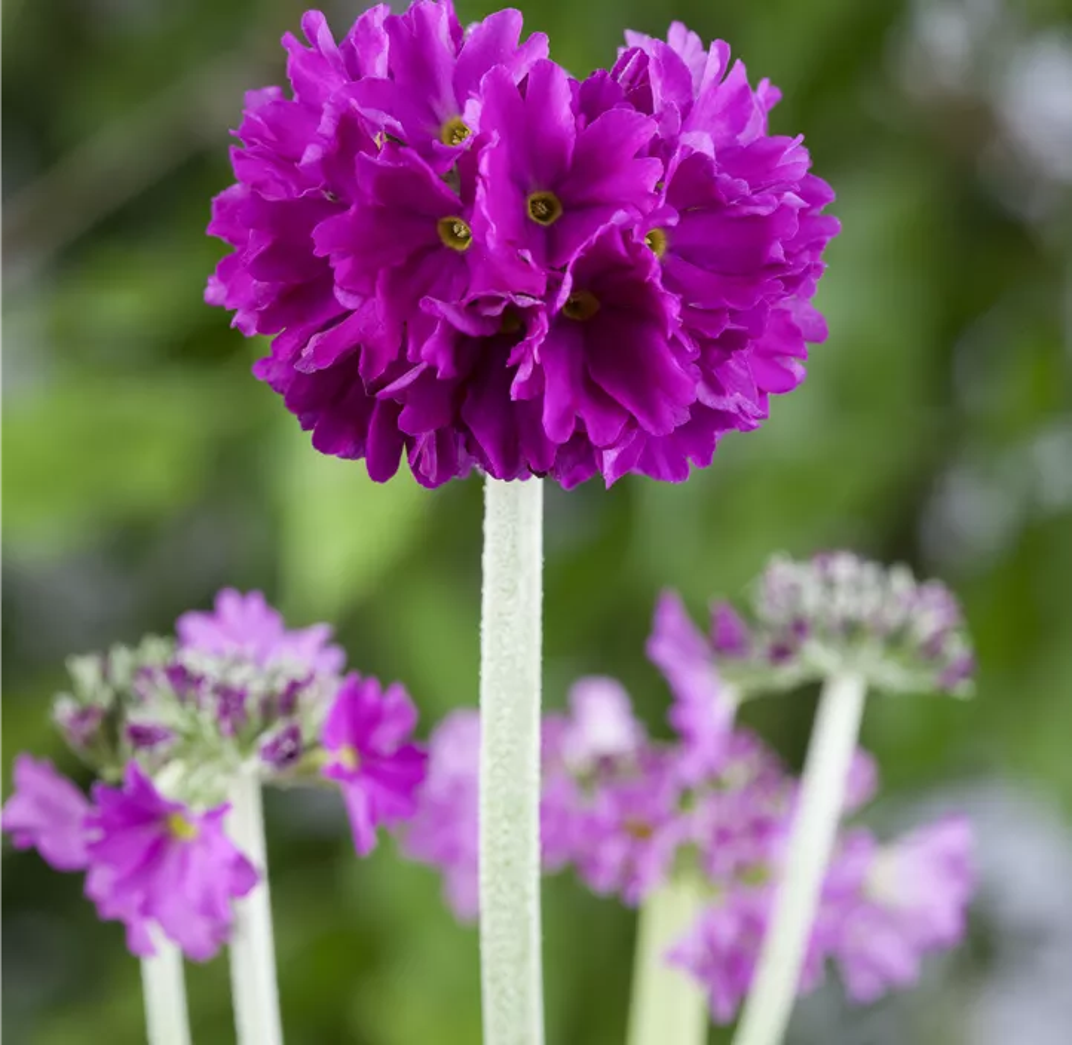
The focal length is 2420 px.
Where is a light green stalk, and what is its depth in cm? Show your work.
Location: (805, 861)
Endpoints: (760, 1042), (850, 674)
Size in pixels = √((850 - 760)² + (1042 - 674)²) = 379 px
Actual size ≈ 4.1 cm
Depth = focal length · actual size / size in pixels = 2420 · 4.1 / 379 = 26.2 cm
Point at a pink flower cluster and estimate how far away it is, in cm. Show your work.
Location: (706, 836)
Endpoints: (434, 742), (964, 921)
Size in pixels = √((964 - 434)² + (921 - 742)²) = 559 px
Actual size ≈ 6.9 cm
Depth = focal length · actual size / size in pixels = 2420 · 6.9 / 559 = 29.9 cm
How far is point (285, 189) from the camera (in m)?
0.22
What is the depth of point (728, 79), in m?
0.22
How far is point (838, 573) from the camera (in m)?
0.27
